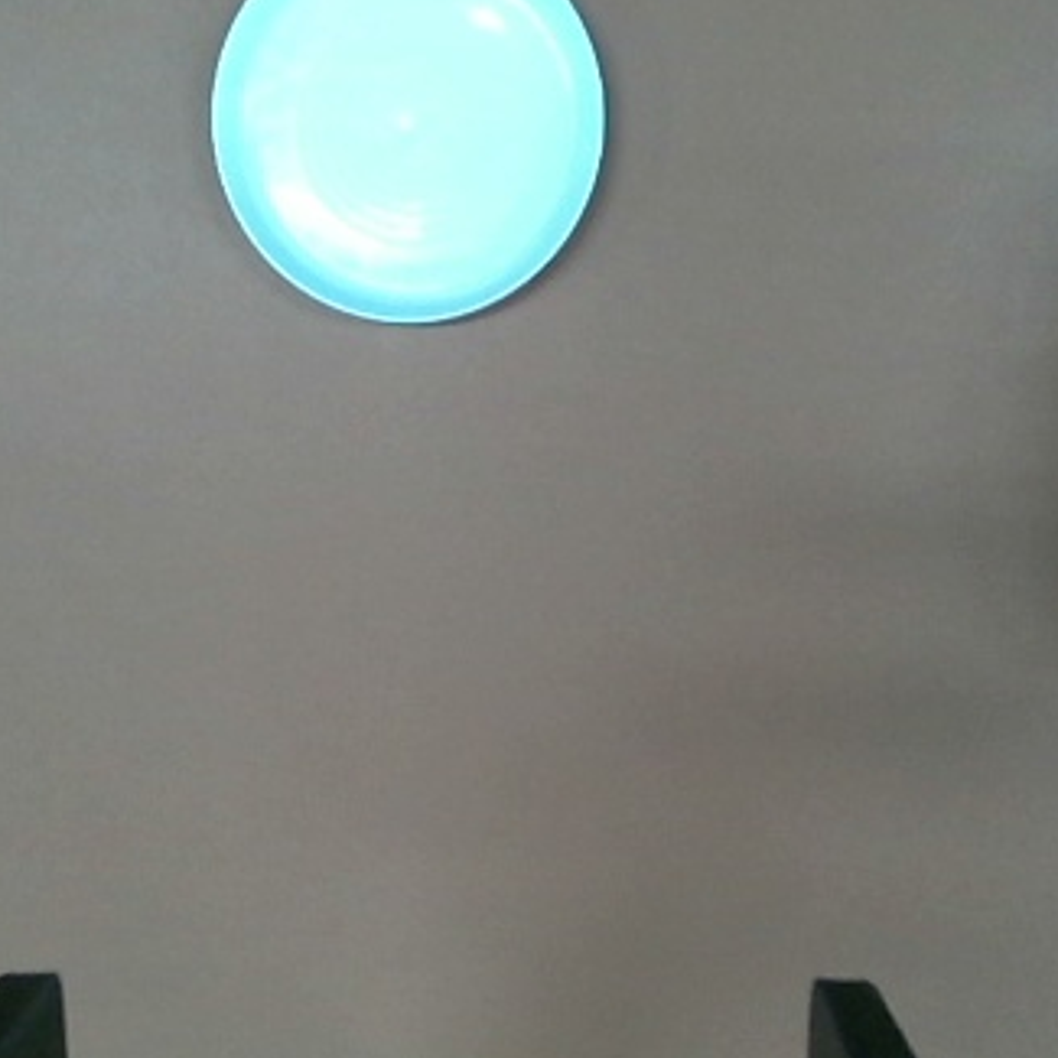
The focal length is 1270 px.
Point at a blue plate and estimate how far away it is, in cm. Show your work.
Pixel: (408, 73)
Edges: (213, 117), (603, 117)
Size in the image = 603 − 213 = 390 px
Real size ≈ 18.4 cm
Distance from the camera = focal length × real size ÷ size in the image = 1270 × 18.4 ÷ 390 = 59.9 cm
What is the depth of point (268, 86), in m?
0.594
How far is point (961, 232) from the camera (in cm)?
60.6
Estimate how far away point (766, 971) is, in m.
0.680
